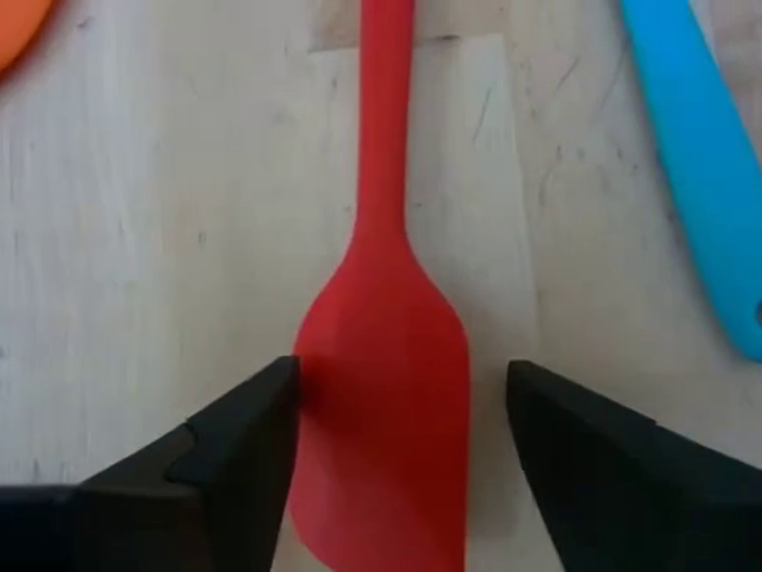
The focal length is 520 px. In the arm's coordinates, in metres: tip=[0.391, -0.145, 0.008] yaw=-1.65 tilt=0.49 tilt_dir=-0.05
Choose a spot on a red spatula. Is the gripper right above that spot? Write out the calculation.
Red spatula: at (378, 396)
Spot straight below the gripper: (406, 380)
Gap right in the picture ~ -0.006 m
Gap up in the picture ~ -0.002 m
Picture right, in the arm's axes = (cos(yaw), sin(yaw)) = (cos(-1.65), sin(-1.65)) = (-0.079, -0.997)
Picture up, in the arm's axes = (-sin(yaw), cos(yaw)) = (0.997, -0.079)
Move = gap right * picture right + gap up * picture up = -0.006 * (-0.079, -0.997) + (-0.002) * (0.997, -0.079) = (-0.002, 0.006) m
Target = tip + move = (0.391, -0.145) + (-0.002, 0.006) = (0.389, -0.139) m
Distance to move = sqrt((-0.002)**2 + 0.006**2) = 0.006 m
Lined up (within 0.02 m)? 0.006 < 0.02, so yes
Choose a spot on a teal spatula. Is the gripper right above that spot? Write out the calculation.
Teal spatula: at (713, 167)
Spot straight below the gripper: (406, 380)
Gap right in the picture ~ 0.063 m
Gap up in the picture ~ 0.042 m
Picture right, in the arm's axes = (cos(yaw), sin(yaw)) = (cos(-1.65), sin(-1.65)) = (-0.079, -0.997)
Picture up, in the arm's axes = (-sin(yaw), cos(yaw)) = (0.997, -0.079)
Move = gap right * picture right + gap up * picture up = 0.063 * (-0.079, -0.997) + 0.042 * (0.997, -0.079) = (0.037, -0.066) m
Target = tip + move = (0.391, -0.145) + (0.037, -0.066) = (0.428, -0.211) m
Distance to move = sqrt(0.037**2 + (-0.066)**2) = 0.076 m
Lined up (within 0.02 m)? 0.076 >= 0.02, so no
